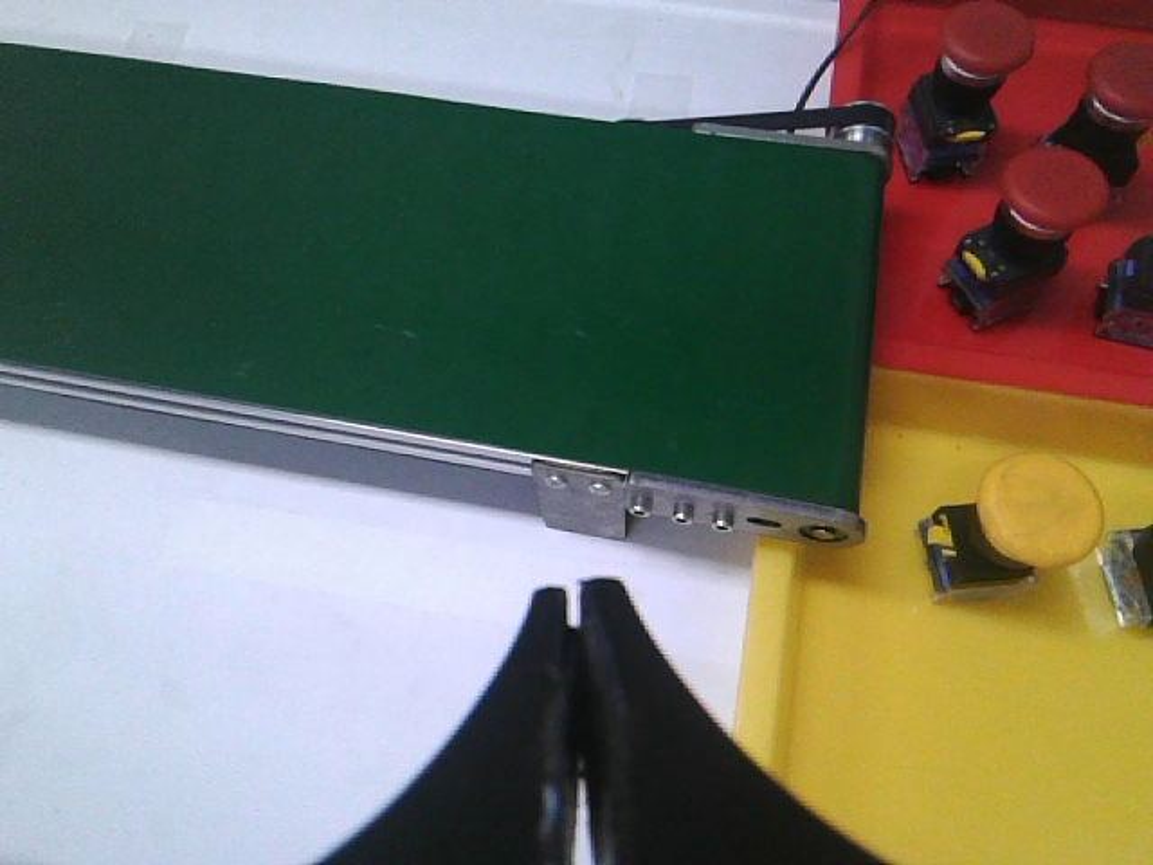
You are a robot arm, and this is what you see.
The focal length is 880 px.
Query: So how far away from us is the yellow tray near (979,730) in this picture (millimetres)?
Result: 327 mm
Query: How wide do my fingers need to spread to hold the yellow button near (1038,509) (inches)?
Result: 1.5 in
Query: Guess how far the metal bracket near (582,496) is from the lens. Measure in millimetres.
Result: 324 mm
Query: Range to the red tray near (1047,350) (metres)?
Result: 0.386 m
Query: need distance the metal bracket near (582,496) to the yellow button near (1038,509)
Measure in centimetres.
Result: 14.9 cm
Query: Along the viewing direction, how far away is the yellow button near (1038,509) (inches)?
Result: 11.1 in
